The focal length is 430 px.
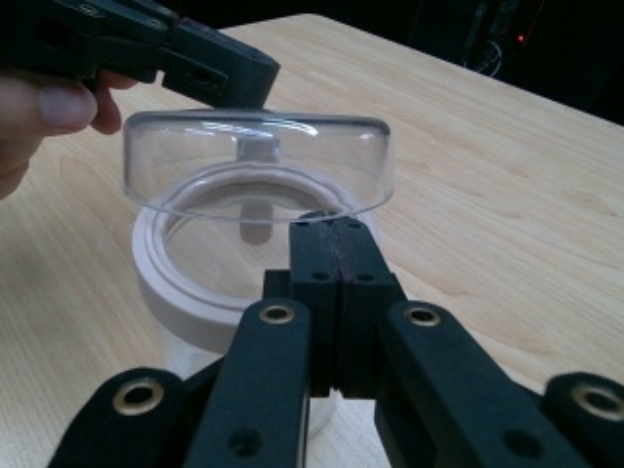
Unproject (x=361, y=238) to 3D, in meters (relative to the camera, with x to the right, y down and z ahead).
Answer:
(0.011, 0.001, 0.097)

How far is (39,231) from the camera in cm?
25.4

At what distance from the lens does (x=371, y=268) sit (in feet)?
0.28

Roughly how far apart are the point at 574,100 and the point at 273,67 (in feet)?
5.29

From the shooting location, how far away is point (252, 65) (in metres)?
0.15

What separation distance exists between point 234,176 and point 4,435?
159mm

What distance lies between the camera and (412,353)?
0.06 metres

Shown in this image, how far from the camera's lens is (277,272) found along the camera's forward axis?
0.10 m

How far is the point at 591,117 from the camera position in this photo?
1.487 ft

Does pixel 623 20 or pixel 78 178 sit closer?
pixel 78 178

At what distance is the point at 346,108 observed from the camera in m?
0.42

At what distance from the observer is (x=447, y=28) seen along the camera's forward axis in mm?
1499

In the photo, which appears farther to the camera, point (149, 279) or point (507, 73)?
point (507, 73)

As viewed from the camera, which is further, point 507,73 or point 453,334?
point 507,73

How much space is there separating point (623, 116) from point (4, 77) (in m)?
1.79

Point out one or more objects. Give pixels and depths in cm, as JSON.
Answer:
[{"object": "cup", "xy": [258, 166], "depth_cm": 9.6}]

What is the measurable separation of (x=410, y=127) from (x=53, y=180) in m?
0.30

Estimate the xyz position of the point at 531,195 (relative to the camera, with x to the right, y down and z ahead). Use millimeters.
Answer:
(168, -29, 333)
